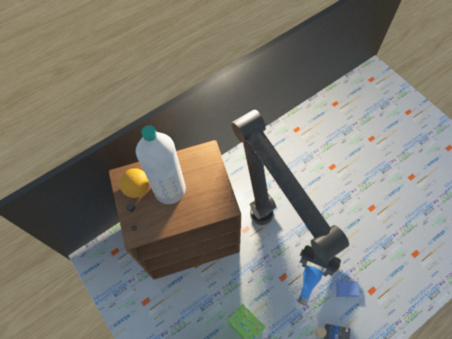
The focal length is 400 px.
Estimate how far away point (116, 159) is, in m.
1.196
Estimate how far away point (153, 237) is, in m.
1.073
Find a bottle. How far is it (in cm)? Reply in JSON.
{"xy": [160, 165], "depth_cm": 90.7}
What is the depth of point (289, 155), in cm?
163.7
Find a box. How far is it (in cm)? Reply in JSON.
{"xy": [347, 289], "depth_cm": 137.2}
